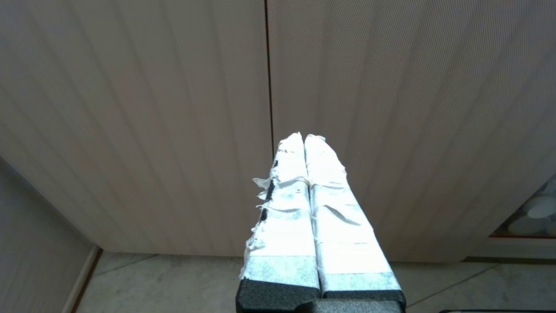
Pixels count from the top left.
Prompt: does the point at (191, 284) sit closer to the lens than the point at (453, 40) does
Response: no

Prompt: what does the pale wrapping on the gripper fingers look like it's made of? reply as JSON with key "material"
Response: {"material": "frayed white tape or fabric"}

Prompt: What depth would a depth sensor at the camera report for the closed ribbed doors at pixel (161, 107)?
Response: The depth is 0.391 meters.

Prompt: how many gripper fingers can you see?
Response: Two fingers.

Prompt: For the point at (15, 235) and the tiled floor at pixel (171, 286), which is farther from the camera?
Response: It's the tiled floor at pixel (171, 286).

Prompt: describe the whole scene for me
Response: The gripper is pointed at a wide beige surface with vertical ribbing, split by a dark seam near the middle. A pale grey floor with thin dark lines runs along the bottom, and there's a plain wall at the left. At the right edge, some whitish rounded items are partly visible in a dark opening.

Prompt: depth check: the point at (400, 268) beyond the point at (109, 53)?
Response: yes

